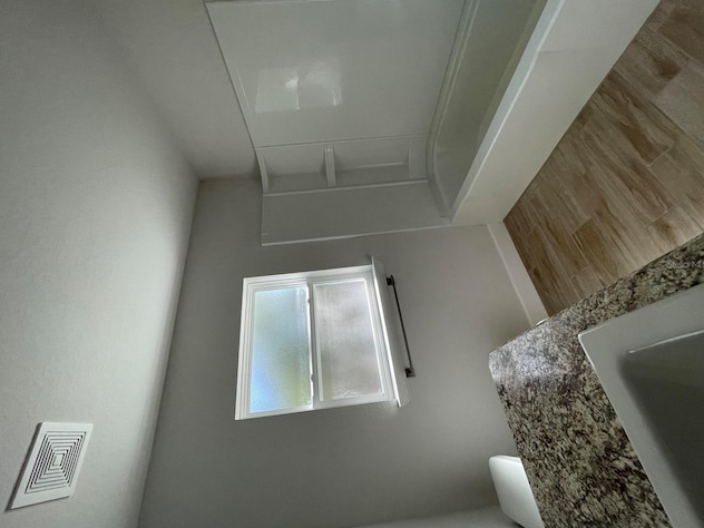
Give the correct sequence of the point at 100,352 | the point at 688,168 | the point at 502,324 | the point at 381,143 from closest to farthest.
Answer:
1. the point at 688,168
2. the point at 100,352
3. the point at 502,324
4. the point at 381,143

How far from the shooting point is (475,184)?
63.5 inches

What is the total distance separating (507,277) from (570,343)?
1.41m

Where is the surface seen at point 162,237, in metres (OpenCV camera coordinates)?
(-1.00, -0.14, 1.52)

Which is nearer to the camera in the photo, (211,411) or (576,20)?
(576,20)

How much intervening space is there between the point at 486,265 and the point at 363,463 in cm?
130

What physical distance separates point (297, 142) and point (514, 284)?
64.9 inches

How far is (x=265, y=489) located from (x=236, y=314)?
0.83 meters

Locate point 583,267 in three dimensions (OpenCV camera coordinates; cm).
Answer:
(107, 2, 134)

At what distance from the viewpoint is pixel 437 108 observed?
6.05 feet

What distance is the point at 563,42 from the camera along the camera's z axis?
1.03 meters

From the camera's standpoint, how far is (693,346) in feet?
1.18

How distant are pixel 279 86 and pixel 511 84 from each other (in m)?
1.19

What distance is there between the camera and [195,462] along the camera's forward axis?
1.27 metres

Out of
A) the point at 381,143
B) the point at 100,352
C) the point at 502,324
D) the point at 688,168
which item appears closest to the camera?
the point at 688,168

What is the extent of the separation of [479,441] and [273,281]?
138 centimetres

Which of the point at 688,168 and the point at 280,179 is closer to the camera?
the point at 688,168

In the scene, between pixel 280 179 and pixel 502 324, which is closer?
pixel 502 324

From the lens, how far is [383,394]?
148 cm

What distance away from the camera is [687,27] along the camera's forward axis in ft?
2.82

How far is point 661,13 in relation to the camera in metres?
0.94

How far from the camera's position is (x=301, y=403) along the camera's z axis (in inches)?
58.1

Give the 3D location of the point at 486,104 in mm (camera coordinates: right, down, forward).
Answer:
(770, -917, 1656)
